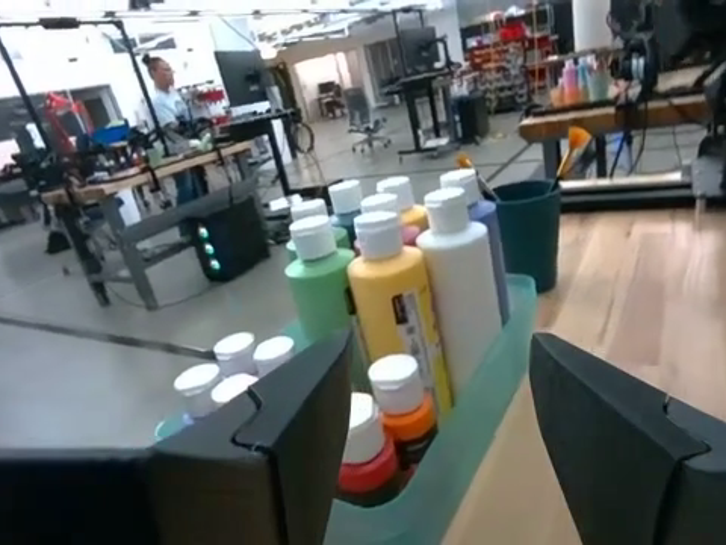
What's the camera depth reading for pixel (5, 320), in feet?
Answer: 11.5 feet
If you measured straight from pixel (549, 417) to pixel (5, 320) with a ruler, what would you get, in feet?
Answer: 13.8 feet
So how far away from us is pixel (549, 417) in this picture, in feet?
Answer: 0.3 feet
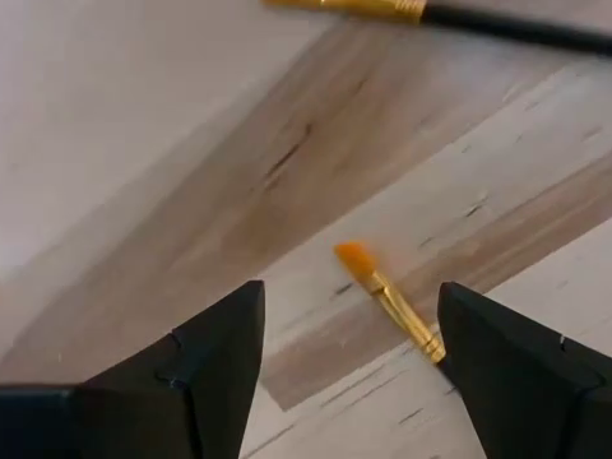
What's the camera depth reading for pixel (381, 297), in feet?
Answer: 0.4 feet
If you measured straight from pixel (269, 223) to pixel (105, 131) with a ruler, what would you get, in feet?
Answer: 0.2 feet
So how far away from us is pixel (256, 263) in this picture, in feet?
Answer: 0.4 feet
